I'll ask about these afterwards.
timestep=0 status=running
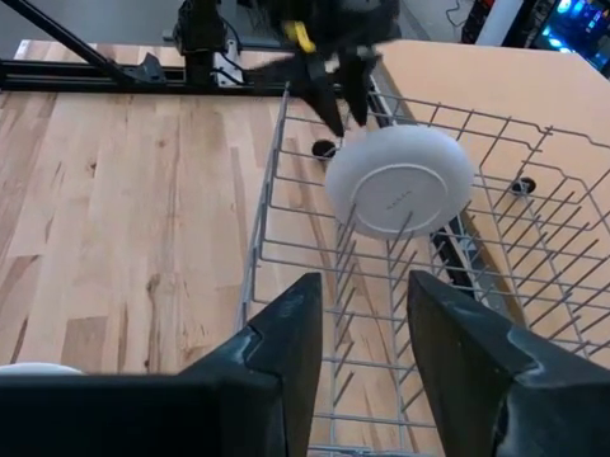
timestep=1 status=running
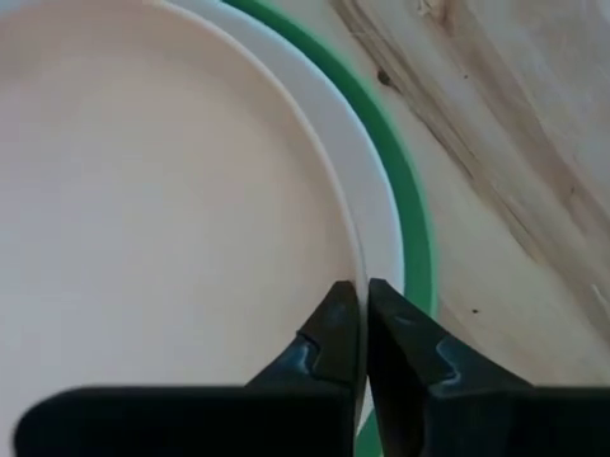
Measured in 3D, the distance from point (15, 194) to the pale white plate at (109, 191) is 3.4cm.
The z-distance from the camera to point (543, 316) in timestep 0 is 56.2cm.
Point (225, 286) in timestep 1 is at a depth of 13.2cm.
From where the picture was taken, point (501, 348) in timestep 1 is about 21.6cm away.
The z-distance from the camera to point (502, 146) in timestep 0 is 88.0cm.
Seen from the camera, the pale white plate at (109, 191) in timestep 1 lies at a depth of 14.0cm.
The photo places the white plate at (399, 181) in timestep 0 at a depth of 50.7cm.
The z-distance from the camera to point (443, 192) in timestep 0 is 52.1cm.
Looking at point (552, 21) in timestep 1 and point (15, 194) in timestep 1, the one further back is point (552, 21) in timestep 1.
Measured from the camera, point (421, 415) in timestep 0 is 50.2cm away.
